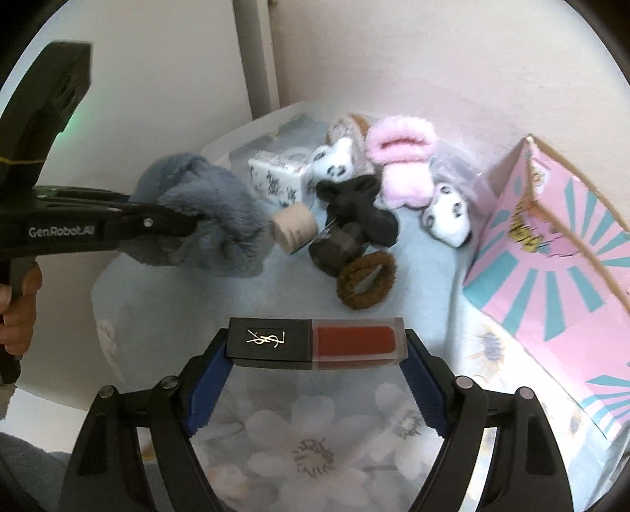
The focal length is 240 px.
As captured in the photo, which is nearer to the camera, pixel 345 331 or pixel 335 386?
pixel 345 331

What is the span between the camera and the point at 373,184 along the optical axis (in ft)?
0.666

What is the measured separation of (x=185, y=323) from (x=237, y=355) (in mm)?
107

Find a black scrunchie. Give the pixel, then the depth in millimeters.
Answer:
[358, 201], 187 millimeters

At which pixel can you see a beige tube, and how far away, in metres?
[293, 228], 0.192 metres

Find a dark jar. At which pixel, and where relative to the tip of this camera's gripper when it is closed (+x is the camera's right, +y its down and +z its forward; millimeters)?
[335, 245], offset (15, -51, 49)

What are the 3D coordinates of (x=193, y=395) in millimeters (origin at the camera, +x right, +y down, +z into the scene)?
(-39, 43, 64)

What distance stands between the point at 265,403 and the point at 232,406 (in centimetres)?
2.3

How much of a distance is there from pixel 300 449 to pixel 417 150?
28.0 centimetres

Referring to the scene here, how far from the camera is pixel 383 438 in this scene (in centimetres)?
11.9

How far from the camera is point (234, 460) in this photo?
114 millimetres

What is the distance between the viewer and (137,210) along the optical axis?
0.325ft

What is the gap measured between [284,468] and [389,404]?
0.080m

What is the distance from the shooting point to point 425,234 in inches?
8.30

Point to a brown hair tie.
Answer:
[365,279]

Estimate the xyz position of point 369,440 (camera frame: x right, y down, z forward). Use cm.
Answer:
(3.5, 11.0, 12.0)

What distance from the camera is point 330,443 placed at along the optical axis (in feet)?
0.398

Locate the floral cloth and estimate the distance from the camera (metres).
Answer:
[307,433], 0.126 metres

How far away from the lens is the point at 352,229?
18.4cm

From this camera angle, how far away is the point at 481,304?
0.163m

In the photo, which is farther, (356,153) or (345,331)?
(356,153)

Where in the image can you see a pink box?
(551,244)

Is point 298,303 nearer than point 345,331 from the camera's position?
No
